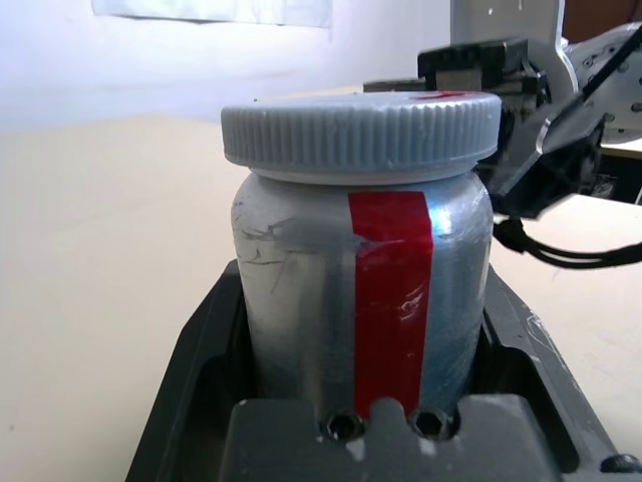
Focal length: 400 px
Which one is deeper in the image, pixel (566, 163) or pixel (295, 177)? pixel (566, 163)
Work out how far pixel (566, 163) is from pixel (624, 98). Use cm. 12.0
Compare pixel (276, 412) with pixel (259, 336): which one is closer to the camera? pixel (276, 412)
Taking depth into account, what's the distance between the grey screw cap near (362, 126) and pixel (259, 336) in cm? 4.9
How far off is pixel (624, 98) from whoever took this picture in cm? 20.7
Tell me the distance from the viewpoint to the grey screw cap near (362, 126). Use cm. 6.2
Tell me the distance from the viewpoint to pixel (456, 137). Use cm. 6.5
